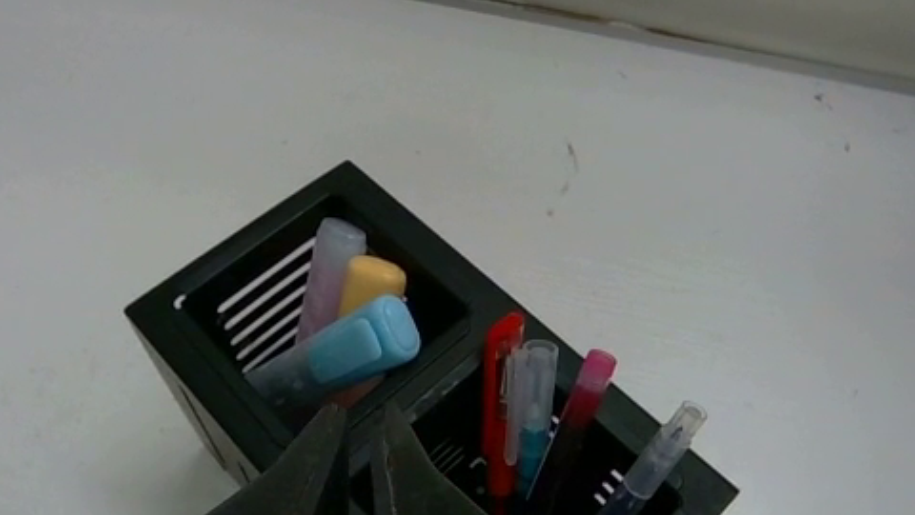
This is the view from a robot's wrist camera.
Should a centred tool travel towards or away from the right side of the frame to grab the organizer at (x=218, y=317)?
away from
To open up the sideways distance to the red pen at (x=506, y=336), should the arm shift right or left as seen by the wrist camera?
left
